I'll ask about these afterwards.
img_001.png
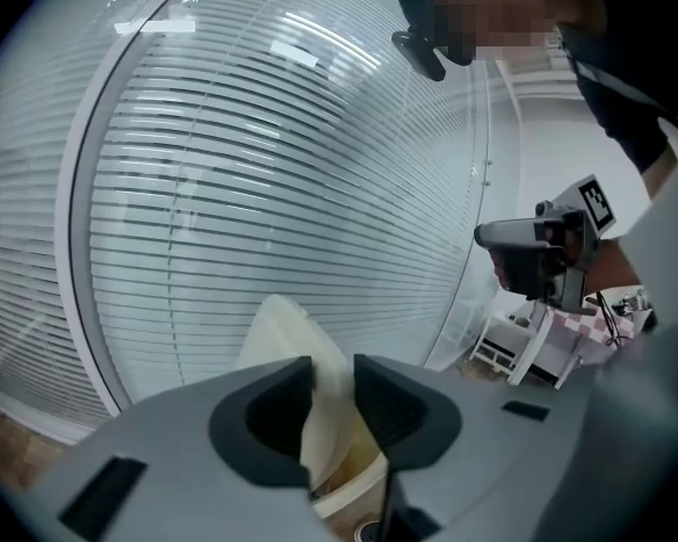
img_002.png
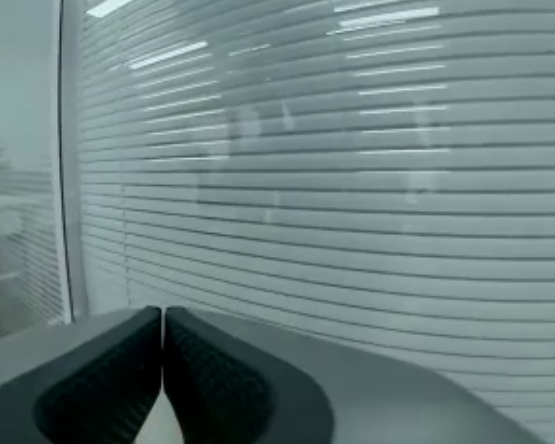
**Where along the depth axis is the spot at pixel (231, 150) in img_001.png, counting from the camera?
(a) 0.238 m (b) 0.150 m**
(b) 0.150 m

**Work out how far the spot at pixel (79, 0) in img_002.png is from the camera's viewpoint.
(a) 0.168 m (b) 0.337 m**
(b) 0.337 m

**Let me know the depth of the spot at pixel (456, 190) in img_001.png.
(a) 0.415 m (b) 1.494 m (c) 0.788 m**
(a) 0.415 m

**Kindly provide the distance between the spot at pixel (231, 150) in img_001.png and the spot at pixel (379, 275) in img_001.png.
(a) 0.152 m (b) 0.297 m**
(b) 0.297 m

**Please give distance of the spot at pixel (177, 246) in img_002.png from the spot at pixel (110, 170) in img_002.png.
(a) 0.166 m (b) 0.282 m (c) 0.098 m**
(a) 0.166 m

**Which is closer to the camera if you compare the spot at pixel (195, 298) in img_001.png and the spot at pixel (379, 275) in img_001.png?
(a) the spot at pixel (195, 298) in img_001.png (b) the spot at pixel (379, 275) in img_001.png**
(a) the spot at pixel (195, 298) in img_001.png

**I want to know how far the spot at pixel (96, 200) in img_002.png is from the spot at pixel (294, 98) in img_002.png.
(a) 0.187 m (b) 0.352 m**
(b) 0.352 m

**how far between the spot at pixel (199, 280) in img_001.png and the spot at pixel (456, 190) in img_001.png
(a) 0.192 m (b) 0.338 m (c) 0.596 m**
(c) 0.596 m

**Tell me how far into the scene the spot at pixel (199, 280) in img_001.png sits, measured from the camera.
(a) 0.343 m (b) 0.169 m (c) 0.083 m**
(b) 0.169 m

